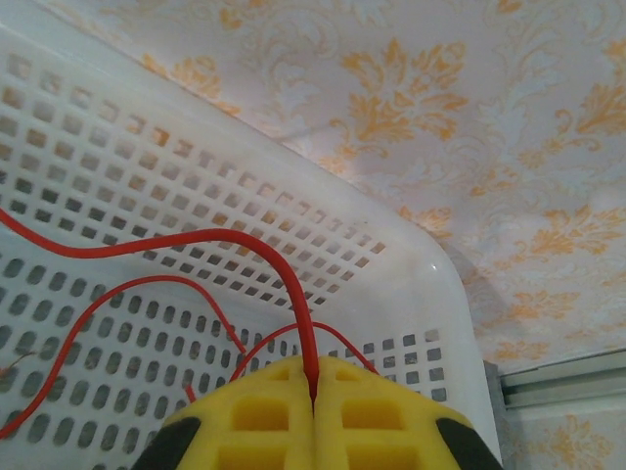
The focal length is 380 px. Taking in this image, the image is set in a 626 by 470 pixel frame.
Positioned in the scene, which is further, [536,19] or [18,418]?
[18,418]

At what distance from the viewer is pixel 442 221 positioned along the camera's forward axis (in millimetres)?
221

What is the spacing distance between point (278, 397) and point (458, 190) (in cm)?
16.1

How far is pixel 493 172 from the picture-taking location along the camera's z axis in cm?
18.8

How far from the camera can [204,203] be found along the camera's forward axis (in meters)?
0.189

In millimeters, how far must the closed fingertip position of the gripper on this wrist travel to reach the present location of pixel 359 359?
140

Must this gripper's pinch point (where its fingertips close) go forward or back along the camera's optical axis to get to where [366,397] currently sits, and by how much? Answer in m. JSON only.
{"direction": "back", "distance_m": 0.023}

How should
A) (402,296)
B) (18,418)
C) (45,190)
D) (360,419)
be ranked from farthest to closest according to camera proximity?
(402,296), (45,190), (18,418), (360,419)

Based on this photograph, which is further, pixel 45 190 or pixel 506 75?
pixel 45 190

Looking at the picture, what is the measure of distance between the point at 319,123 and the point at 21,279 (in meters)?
0.157

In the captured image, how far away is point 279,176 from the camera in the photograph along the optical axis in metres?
0.179

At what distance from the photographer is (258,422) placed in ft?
0.236

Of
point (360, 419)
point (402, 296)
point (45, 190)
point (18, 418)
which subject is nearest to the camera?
point (360, 419)

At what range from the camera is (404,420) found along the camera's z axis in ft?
0.218

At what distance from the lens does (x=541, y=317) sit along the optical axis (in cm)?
31.0

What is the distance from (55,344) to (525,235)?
0.255 m

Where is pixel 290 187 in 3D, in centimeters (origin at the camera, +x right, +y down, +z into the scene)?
(-1.3, -2.1, 18.4)

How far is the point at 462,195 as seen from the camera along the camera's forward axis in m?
0.203

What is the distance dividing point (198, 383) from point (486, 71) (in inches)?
7.92

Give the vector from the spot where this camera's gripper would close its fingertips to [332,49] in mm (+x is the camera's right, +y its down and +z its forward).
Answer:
(5, -104, 50)

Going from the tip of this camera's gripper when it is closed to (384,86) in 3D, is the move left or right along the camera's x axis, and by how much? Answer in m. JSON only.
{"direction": "right", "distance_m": 0.027}

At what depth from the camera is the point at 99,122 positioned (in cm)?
15.5

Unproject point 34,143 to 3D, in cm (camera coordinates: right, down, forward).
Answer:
(-12.0, -3.8, 16.1)

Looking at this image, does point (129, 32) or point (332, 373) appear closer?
point (332, 373)

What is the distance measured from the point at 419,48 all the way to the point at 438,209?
0.096 meters

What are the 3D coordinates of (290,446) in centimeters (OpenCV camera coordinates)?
(-0.4, 3.2, 5.6)

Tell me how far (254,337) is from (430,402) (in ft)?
0.598
